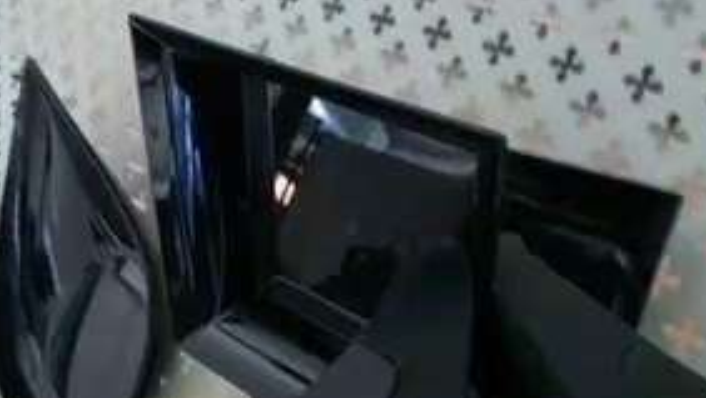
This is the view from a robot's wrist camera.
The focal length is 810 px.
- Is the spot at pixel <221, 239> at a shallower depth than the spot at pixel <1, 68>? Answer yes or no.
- Yes
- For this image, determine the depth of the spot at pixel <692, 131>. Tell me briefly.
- Somewhere near 14 cm.
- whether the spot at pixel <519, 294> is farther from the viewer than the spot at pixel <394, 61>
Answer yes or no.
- No
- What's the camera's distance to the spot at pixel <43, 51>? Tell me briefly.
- Depth: 26 cm.
